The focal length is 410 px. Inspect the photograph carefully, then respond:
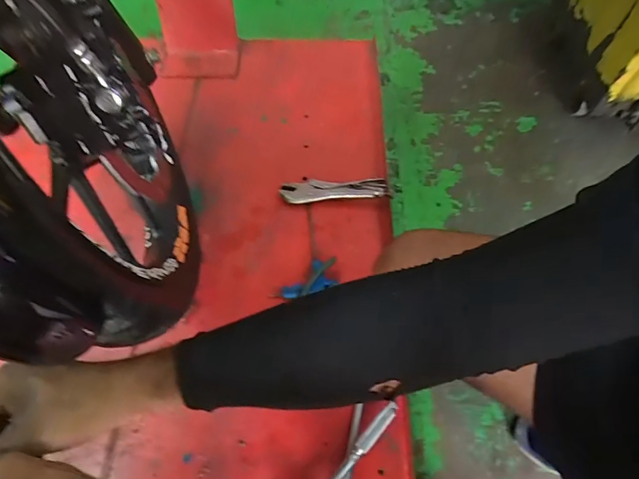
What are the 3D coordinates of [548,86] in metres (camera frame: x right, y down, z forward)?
(0.558, -0.374, 1.011)

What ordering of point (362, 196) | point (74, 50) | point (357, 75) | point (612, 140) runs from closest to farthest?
point (74, 50), point (362, 196), point (357, 75), point (612, 140)

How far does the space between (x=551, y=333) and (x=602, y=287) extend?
0.130 ft

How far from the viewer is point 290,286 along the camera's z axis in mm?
600

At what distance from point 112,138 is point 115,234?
129 millimetres

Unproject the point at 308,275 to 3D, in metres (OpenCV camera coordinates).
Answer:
(-0.016, 0.053, 0.620)

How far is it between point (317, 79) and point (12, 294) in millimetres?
640

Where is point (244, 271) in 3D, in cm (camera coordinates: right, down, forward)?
(-11.0, 4.7, 60.9)

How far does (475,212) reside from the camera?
0.85 metres

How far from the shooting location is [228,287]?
1.951ft

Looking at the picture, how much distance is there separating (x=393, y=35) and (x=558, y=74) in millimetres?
412

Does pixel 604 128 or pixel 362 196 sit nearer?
pixel 362 196

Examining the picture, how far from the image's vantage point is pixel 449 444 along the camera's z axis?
650 mm

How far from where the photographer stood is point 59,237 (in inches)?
10.67

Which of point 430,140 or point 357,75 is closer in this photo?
point 357,75

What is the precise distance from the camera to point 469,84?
100.6 centimetres

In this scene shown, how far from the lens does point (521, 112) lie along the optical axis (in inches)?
38.99

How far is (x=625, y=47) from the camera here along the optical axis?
2.440 feet

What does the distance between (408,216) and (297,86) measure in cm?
32.9

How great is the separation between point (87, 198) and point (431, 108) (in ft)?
2.63

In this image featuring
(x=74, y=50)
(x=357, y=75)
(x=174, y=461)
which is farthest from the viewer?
(x=357, y=75)

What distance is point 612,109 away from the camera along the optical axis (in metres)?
0.89

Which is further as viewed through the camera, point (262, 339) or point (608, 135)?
point (608, 135)
